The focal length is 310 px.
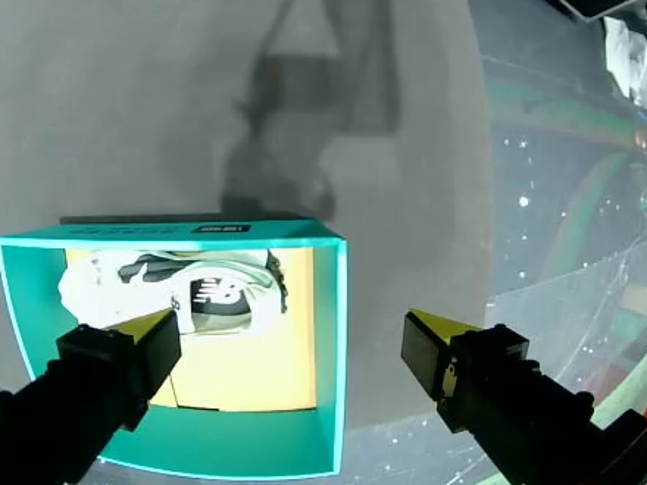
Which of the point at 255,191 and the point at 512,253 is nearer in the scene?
the point at 255,191

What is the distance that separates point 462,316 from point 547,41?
1884mm

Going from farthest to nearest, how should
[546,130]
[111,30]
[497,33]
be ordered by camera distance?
[546,130] → [497,33] → [111,30]

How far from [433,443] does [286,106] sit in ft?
4.226

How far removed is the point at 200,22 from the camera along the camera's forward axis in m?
0.316

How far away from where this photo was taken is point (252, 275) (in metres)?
0.301

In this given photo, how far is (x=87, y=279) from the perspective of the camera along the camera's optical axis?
0.911 ft

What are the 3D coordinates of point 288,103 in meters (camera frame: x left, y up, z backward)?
(0.042, 0.172, -0.359)

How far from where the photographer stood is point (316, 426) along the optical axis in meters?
0.389

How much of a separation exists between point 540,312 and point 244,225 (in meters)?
1.803

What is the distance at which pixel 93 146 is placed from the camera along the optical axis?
0.321 metres

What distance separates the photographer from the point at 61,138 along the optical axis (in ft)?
1.008

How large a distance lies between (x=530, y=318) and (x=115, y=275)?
1.843m

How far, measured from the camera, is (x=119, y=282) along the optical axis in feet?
0.921

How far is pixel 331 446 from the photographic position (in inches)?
12.26

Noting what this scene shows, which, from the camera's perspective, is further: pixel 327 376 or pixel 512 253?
pixel 512 253

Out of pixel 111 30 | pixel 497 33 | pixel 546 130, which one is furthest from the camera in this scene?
pixel 546 130

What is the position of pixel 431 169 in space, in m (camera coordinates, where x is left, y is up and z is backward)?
(-0.151, 0.098, -0.407)

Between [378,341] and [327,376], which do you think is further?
[378,341]

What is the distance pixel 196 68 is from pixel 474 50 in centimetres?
42.5

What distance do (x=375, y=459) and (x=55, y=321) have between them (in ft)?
3.706

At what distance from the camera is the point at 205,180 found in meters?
0.358

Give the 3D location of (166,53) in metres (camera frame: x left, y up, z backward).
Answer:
(0.206, 0.244, -0.317)
